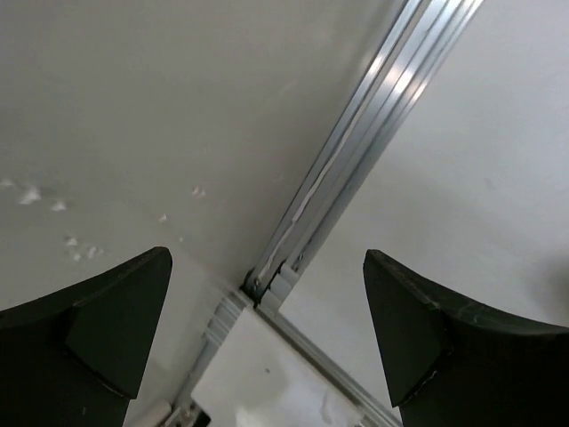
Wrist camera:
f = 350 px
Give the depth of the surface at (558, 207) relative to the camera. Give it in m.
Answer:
Close to 0.262m.
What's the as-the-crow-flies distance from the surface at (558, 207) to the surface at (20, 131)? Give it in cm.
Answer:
Roughly 33.6cm in a straight line.
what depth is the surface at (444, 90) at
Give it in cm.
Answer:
28.3cm, roughly.
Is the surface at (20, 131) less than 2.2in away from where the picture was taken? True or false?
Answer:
false
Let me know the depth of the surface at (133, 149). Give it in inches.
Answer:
Depth: 6.8in.
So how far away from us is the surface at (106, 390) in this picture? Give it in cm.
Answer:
That's 9.7cm.
